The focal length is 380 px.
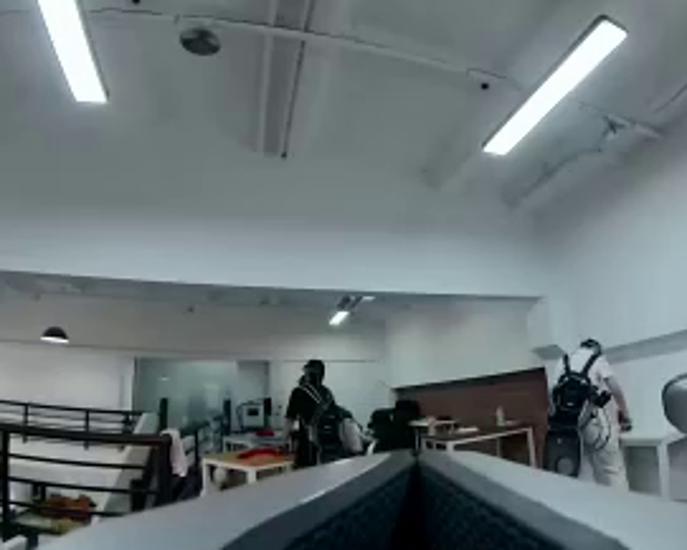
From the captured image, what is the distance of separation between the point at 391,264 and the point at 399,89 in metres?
1.55

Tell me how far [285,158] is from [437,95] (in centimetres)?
156.2

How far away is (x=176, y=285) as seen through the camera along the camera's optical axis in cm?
311.3

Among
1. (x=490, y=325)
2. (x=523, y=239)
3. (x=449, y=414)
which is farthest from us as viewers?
(x=449, y=414)

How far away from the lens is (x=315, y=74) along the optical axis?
2727 millimetres

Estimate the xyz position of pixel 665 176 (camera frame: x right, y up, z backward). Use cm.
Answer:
(272.6, 86.7, -250.7)

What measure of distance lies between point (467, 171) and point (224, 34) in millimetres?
2412

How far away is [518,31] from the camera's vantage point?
7.272ft

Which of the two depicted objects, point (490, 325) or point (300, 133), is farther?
point (490, 325)

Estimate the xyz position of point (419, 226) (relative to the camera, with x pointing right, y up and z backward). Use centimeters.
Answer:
(74.9, 48.5, -373.7)

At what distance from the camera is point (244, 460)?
3395mm

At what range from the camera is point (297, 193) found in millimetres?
3567

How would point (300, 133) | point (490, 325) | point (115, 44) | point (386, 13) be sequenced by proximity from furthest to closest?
point (490, 325) → point (300, 133) → point (115, 44) → point (386, 13)

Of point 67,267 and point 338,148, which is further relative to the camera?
point 338,148

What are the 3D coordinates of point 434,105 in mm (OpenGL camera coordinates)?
(743, 1462, -3029)

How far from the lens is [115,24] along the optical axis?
2399 millimetres

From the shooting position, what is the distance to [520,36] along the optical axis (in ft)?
7.38

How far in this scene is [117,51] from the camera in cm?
264.1

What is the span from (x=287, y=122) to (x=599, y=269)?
3269 mm

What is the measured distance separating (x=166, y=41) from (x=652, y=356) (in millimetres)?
4782

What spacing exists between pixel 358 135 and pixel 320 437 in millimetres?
2835

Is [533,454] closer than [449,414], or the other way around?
[533,454]

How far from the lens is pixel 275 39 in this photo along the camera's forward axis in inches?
97.76
